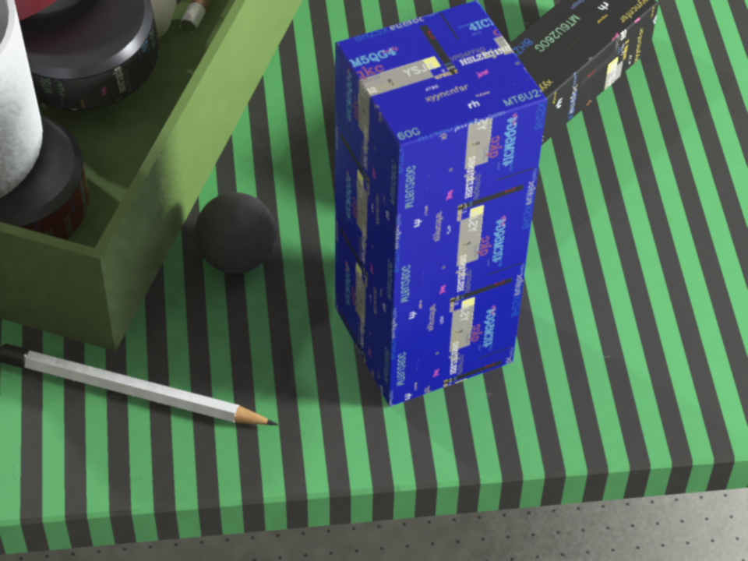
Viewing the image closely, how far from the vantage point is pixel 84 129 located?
1006mm

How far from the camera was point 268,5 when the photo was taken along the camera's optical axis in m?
1.014

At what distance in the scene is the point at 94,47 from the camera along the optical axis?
0.968 metres

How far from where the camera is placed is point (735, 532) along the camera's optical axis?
155.4 centimetres

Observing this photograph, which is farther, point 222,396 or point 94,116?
point 94,116

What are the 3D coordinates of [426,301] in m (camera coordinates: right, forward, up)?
(0.025, 0.838, -0.010)

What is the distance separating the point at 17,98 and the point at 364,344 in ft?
0.693

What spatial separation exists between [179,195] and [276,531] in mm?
654

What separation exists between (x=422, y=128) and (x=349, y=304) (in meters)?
0.173

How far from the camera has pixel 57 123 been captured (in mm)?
965

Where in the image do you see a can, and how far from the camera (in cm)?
[89, 51], 96.6 cm

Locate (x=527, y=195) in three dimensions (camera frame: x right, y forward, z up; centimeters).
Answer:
(7.0, 81.0, 3.8)

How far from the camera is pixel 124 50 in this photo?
0.967 meters

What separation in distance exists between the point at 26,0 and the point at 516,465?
1.197ft

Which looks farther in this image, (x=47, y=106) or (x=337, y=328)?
(x=47, y=106)

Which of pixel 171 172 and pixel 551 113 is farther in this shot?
pixel 551 113

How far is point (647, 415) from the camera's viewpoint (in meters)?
0.894

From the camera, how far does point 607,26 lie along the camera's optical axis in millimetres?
1013

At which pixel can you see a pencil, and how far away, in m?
(129, 386), 0.889 m
